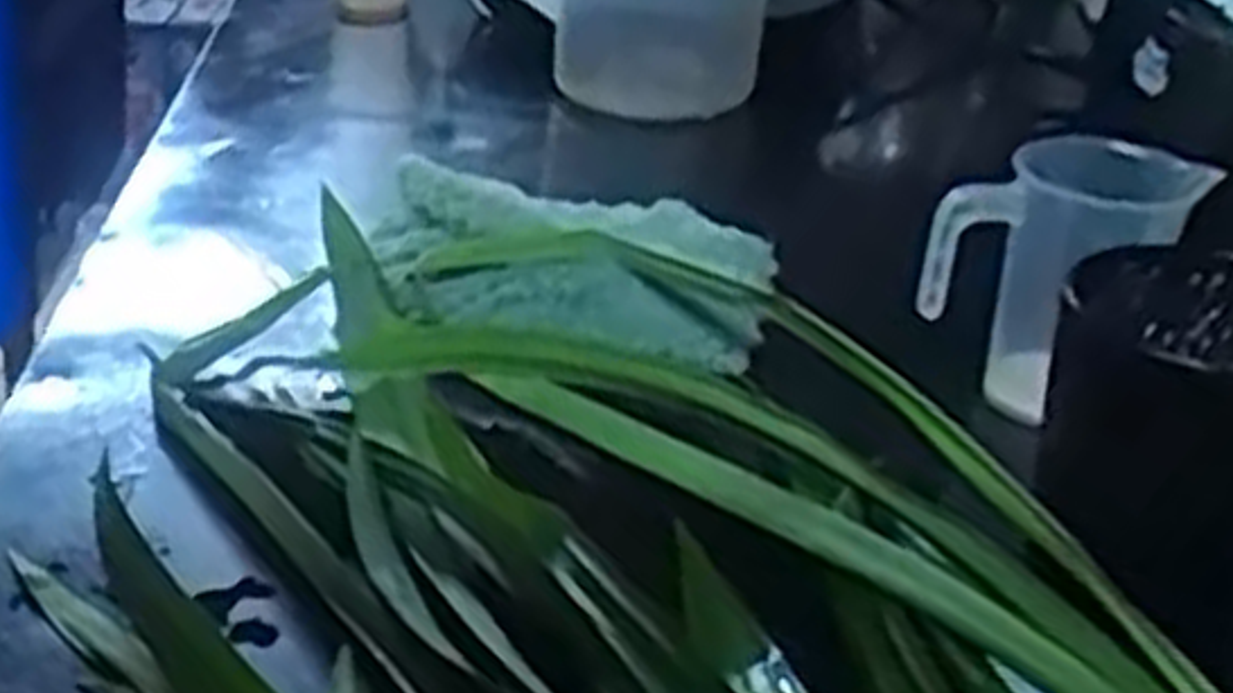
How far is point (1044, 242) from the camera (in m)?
0.512
